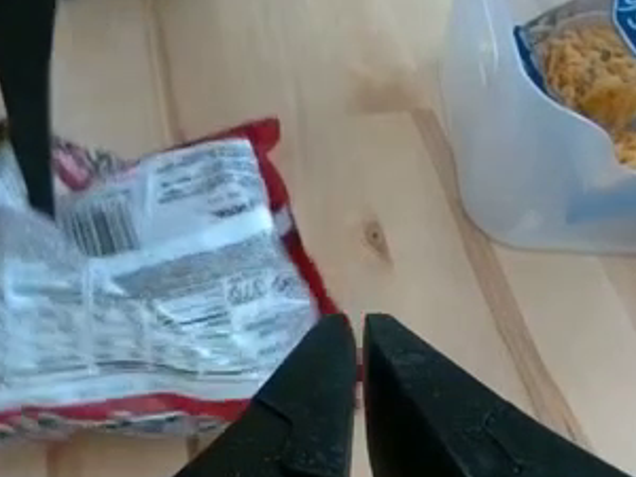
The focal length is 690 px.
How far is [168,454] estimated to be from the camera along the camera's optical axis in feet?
0.709

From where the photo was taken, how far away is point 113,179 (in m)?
0.226

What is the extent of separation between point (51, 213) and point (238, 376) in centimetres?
7.5

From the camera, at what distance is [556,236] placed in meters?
0.273

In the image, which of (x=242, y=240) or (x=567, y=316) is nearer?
(x=242, y=240)

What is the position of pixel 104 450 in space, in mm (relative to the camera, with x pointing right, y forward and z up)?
(-66, 214, -66)

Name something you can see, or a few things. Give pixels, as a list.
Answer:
- clear bin [522,109]

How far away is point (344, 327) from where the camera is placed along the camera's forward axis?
0.328 feet

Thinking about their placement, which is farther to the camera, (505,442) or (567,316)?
(567,316)

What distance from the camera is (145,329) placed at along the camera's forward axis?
19.6 cm

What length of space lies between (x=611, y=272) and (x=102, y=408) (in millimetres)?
204

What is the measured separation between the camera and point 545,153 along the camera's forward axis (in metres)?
0.235

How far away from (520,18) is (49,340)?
0.864 feet

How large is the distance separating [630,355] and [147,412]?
17.9 centimetres

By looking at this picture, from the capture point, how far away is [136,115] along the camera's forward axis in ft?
0.964

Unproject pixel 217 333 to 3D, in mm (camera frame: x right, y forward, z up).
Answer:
(-30, 202, -28)

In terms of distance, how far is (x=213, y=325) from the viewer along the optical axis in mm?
203

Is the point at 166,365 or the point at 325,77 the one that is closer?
the point at 166,365
